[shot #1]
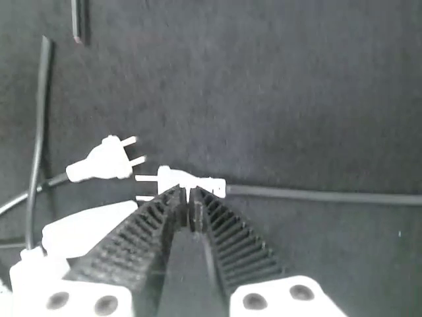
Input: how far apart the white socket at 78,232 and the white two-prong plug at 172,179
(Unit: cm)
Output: 6.3
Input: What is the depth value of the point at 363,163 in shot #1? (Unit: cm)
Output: 16.7
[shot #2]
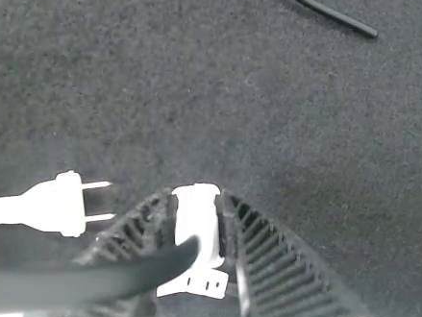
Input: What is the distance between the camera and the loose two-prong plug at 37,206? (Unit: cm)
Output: 17.5
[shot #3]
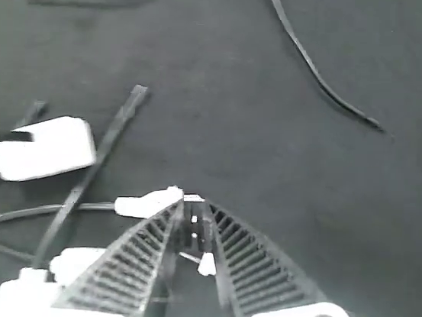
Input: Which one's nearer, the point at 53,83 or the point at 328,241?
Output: point at 328,241
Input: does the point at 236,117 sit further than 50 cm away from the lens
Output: no
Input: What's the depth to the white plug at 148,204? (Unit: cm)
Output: 21.1
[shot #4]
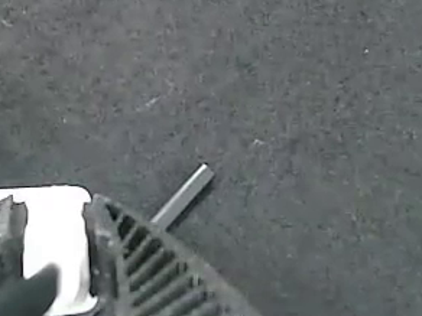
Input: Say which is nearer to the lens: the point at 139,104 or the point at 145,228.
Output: point at 145,228
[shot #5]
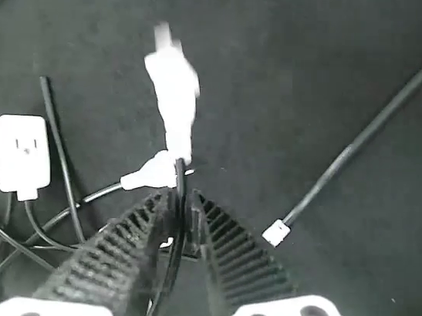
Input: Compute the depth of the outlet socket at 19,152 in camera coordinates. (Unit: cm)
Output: 22.9
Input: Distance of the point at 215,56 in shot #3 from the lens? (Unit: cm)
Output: 24.1
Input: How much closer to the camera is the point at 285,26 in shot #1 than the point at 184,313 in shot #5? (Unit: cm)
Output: 8.5
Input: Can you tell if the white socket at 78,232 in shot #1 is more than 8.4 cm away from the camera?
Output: yes
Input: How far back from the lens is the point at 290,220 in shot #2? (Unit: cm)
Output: 17.8
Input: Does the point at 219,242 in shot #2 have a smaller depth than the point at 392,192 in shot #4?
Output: yes
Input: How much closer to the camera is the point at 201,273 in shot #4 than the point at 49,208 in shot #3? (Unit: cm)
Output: 10.8
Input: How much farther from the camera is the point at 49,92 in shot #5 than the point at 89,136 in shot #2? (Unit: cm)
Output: 6.2
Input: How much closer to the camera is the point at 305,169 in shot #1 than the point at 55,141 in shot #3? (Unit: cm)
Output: 3.7
